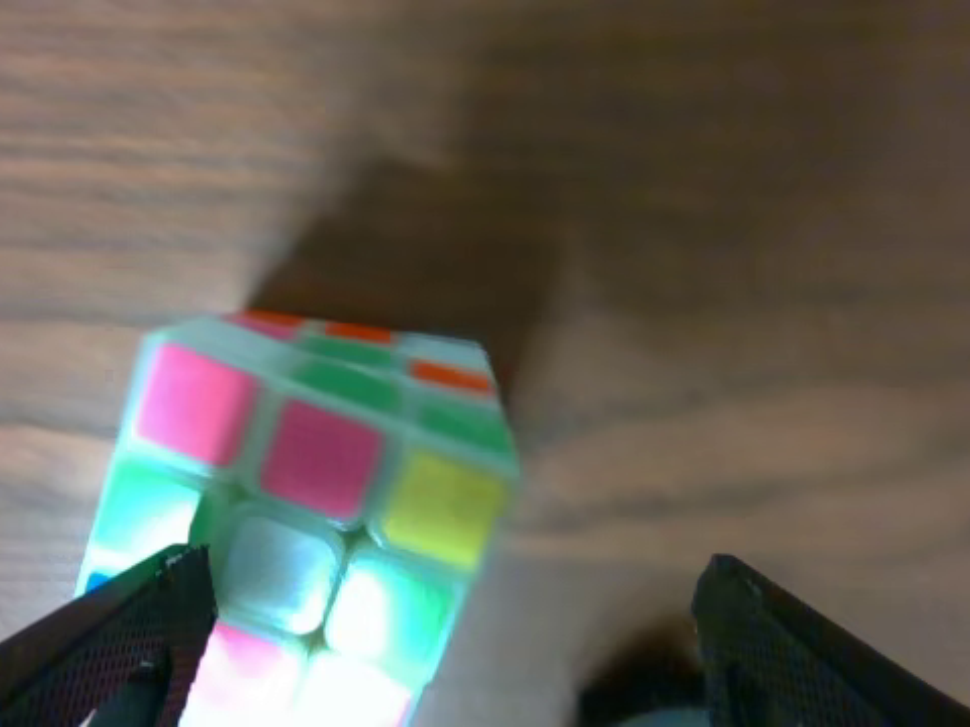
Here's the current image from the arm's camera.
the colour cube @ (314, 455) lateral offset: Left by 2 cm.
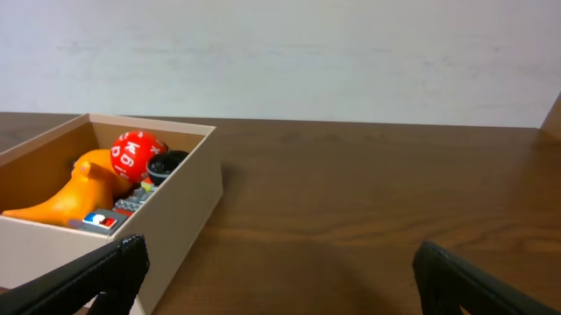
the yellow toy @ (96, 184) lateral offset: Left by 19 cm.
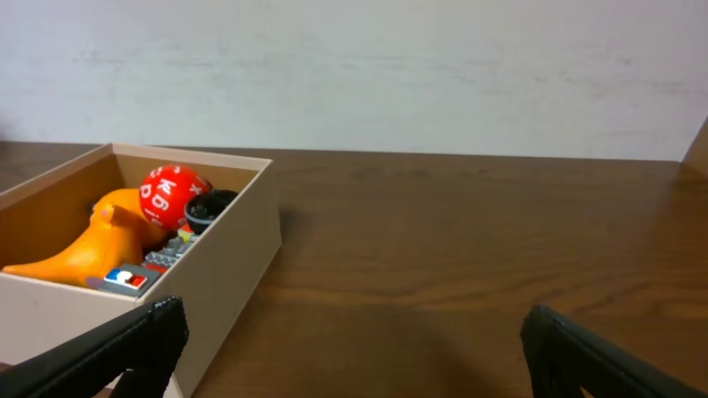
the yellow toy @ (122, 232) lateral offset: Left by 19 cm.
